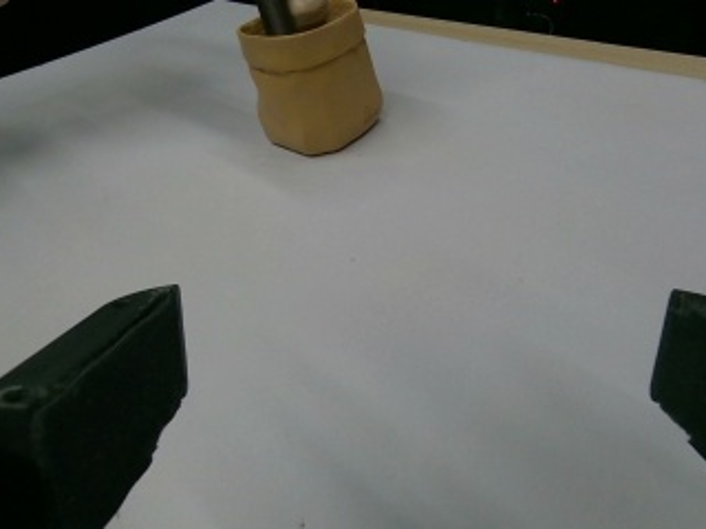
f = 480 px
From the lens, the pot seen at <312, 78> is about 28 cm away.
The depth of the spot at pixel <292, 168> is 31 cm.
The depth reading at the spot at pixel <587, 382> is 17 cm.
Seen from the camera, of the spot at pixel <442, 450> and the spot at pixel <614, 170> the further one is the spot at pixel <614, 170>.
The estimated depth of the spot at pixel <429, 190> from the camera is 27 cm.
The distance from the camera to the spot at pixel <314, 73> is 28 cm.
